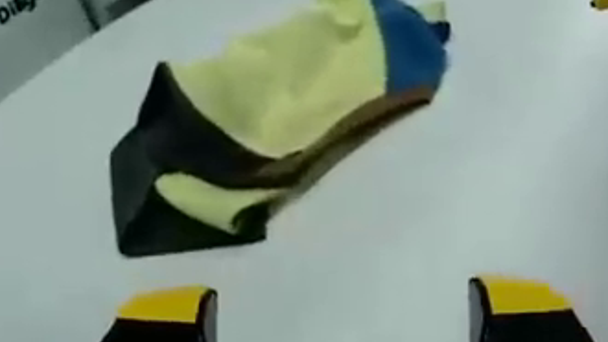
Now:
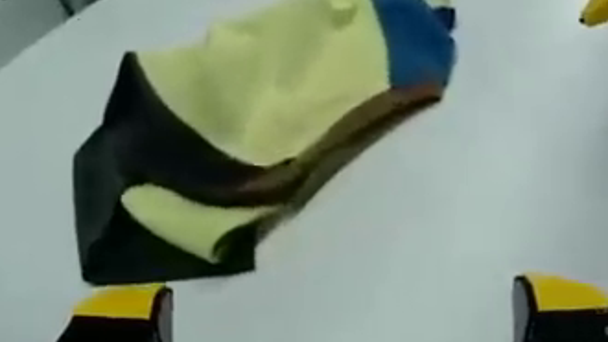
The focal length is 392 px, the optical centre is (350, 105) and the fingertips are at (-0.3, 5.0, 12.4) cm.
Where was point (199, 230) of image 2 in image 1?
[220, 208]
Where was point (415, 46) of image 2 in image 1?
[411, 57]
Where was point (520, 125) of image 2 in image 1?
[500, 124]
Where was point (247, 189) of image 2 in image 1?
[261, 175]
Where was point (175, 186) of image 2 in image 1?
[201, 174]
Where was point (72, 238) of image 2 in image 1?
[109, 221]
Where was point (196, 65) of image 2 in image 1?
[218, 74]
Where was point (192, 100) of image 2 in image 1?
[216, 103]
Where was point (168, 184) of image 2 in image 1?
[195, 172]
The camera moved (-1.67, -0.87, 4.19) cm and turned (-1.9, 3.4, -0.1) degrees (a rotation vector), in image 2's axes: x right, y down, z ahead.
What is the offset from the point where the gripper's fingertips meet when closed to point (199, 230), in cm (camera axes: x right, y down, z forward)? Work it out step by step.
In image 1: (220, 208)
Lens distortion: too large to triangulate
Depth by eye: about 18.5 cm
Right of the camera: about -7.8 cm
Down from the camera: about 6.5 cm
From the fingertips = (right, down, depth) - fingertips = (-7.8, 6.5, 18.5) - (-0.3, 5.0, 12.4) = (-7.5, 1.5, 6.1) cm
Between the fingers? no
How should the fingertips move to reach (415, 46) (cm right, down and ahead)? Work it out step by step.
In image 1: (411, 57)
Lens distortion: small
Corrected for the turn = (411, 57) rotated by (1.9, -3.4, 0.1) degrees = (388, 44)
Disparity in x = 388 - 415 = -27 px
Pixels from centre = 388 - 350 = 38 px
Depth = (focal length * move right - pixels from centre * move ahead) / disparity = (392 * (-1.67) - 38 * 4.19) / (-27) = (-654.64 - 159.22) / (-27) = -813.86 / (-27) = 30.1 cm
Right of the camera = (x - centre x) * depth / focal length = (415 - 350) * 30.1 / 392 = 5.0 cm
Down from the camera = (y - centre y) * depth / focal length = (46 - 105) * 30.1 / 392 = -4.5 cm
From the fingertips = (right, down, depth) - fingertips = (5.0, -4.5, 30.1) - (-0.3, 5.0, 12.4) = (5.3, -9.5, 17.7) cm
Between the fingers? no
